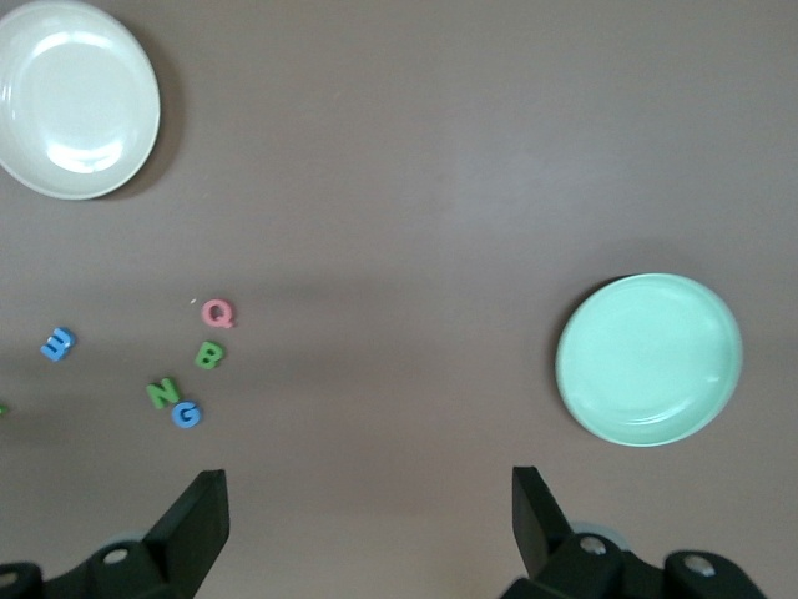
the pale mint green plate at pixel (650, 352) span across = 0.203 m
